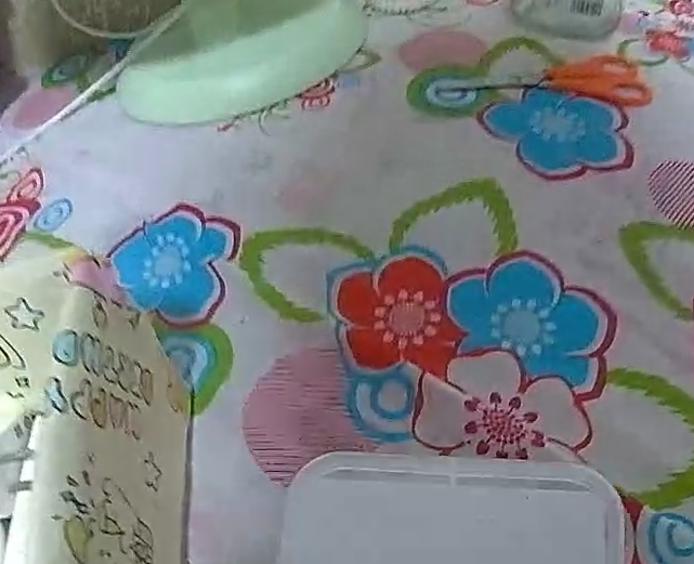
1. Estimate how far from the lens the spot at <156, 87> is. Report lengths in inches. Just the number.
16.3
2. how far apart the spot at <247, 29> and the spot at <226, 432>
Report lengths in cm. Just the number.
28.8
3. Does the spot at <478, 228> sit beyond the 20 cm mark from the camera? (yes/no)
yes
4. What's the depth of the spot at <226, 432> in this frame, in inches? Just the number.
10.3
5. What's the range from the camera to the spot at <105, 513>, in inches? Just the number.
6.8
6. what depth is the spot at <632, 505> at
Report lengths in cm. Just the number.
21.8
